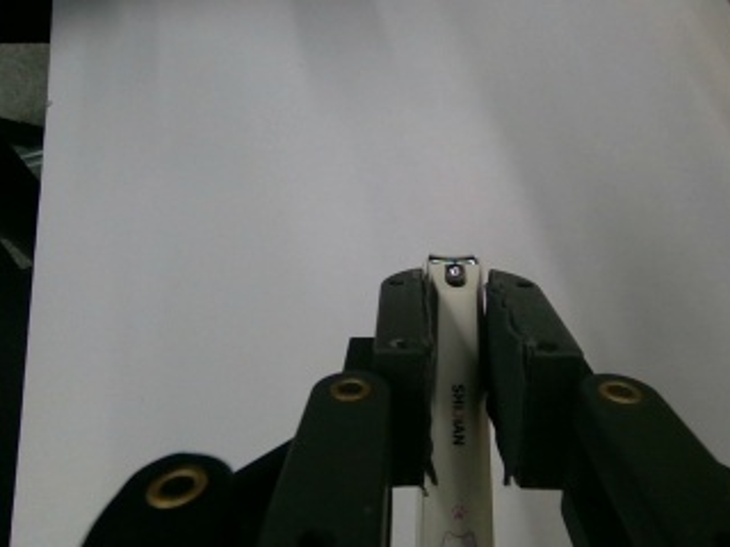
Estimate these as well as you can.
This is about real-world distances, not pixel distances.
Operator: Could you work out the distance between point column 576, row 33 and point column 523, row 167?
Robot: 79 millimetres
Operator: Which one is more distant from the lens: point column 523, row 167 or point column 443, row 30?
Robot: point column 443, row 30
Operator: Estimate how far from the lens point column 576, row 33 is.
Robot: 219 millimetres
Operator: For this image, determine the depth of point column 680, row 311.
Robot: 160 millimetres
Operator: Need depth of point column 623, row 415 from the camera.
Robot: 61 millimetres
